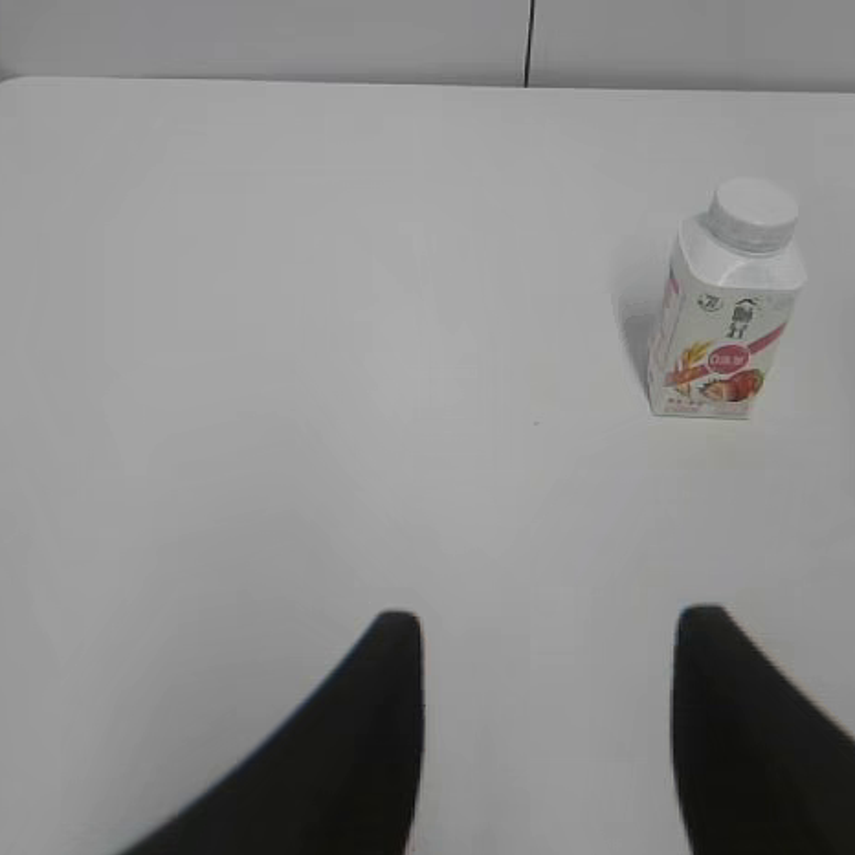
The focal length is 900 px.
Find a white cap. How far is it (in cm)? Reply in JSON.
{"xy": [753, 215], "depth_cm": 39.0}
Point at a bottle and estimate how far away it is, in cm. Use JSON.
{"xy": [736, 266], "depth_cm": 39.2}
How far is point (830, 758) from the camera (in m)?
0.08
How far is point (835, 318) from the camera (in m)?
0.52
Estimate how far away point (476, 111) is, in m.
0.65
